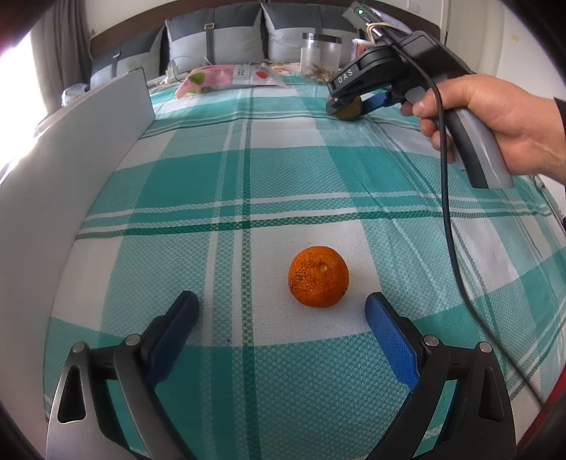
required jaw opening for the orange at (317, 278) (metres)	0.031
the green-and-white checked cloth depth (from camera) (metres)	0.177
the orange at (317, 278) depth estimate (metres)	0.102
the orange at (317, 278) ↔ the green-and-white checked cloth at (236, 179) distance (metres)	0.115
